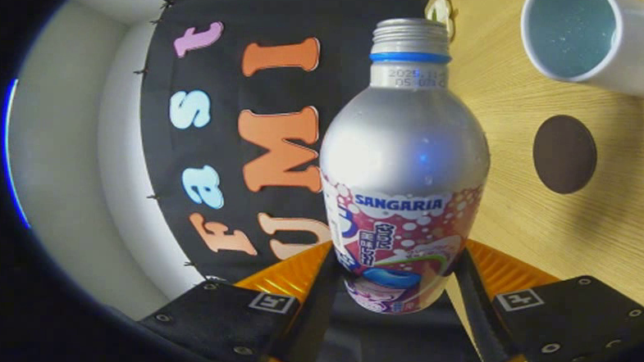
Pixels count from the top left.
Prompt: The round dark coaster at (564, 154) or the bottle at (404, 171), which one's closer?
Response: The bottle

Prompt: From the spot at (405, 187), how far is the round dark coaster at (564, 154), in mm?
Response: 190 mm

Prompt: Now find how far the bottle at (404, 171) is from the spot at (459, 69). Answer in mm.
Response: 422 mm

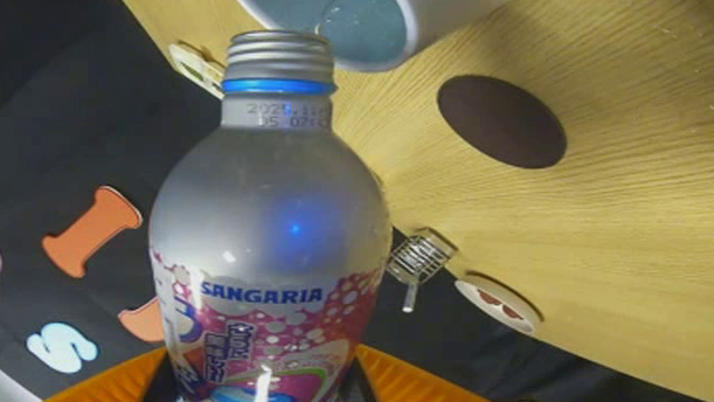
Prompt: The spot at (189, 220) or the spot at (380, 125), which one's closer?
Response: The spot at (189, 220)

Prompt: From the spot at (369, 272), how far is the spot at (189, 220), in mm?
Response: 45 mm

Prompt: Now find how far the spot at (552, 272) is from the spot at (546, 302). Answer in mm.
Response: 101 mm

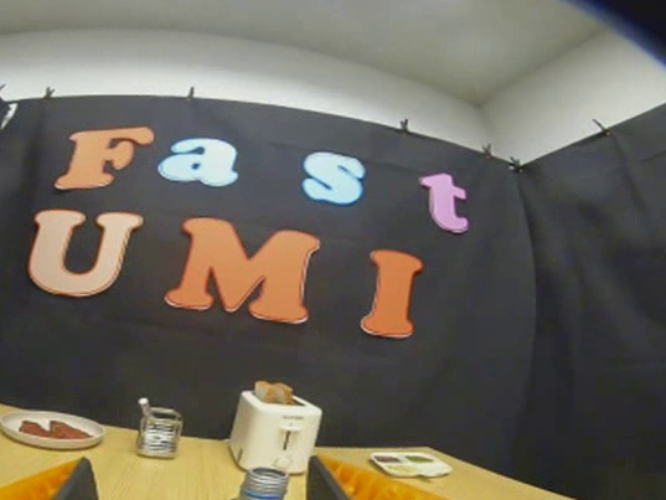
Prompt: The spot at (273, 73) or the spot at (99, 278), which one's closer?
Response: The spot at (99, 278)

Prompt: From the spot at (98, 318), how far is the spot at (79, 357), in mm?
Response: 125 mm

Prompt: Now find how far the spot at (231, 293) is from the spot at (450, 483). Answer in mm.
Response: 698 mm

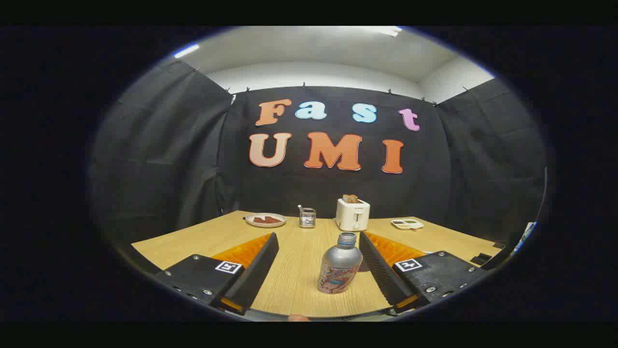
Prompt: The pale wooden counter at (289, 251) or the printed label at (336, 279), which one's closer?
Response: The printed label

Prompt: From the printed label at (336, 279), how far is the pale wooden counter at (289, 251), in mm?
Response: 259 mm

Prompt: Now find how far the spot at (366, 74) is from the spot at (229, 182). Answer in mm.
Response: 1533 mm

